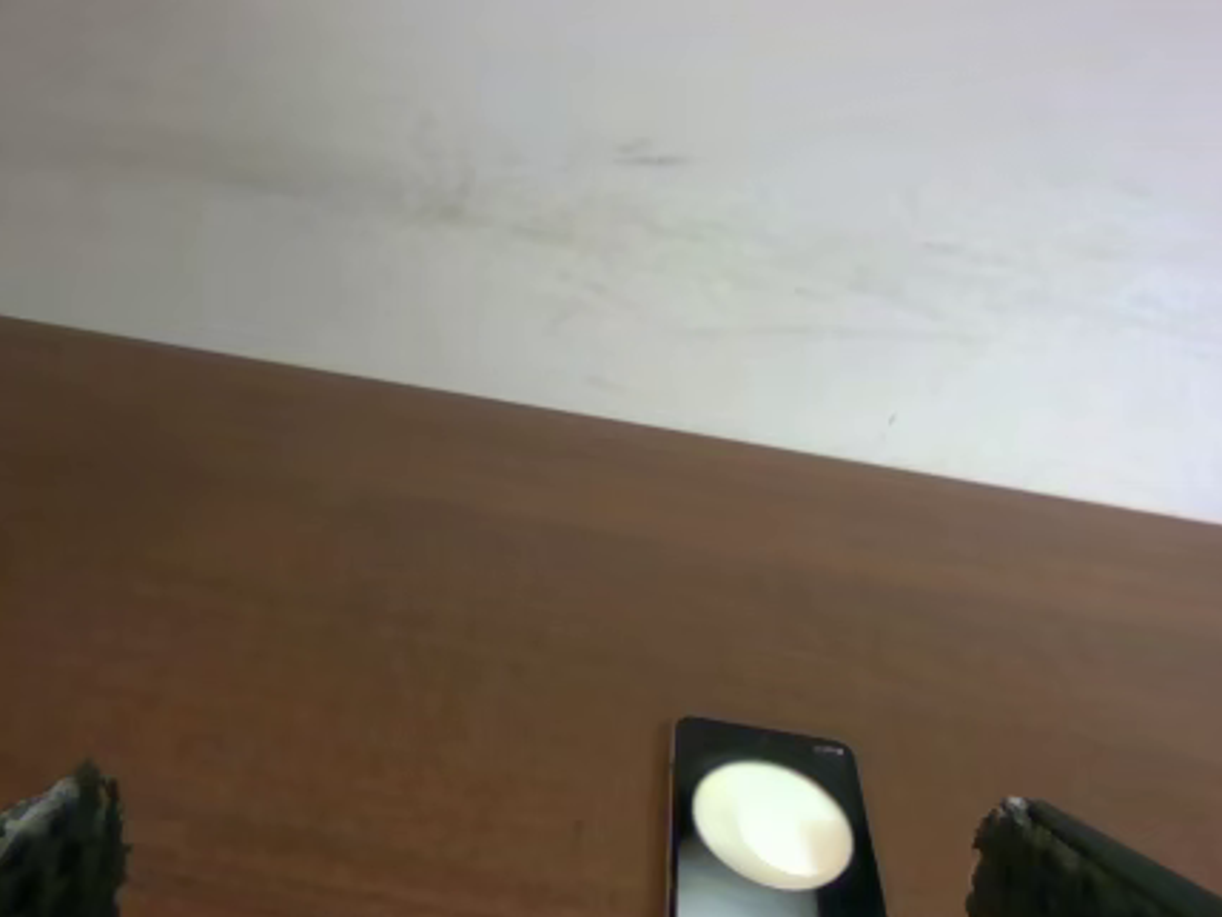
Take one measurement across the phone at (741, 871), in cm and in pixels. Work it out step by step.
Real size ≈ 7.1 cm
Edge pixels: (670, 871), (875, 871)
Size in the image = 875 − 670 = 205 px
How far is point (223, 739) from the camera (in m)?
0.333
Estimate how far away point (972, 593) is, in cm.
48.9
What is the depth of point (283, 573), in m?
0.428
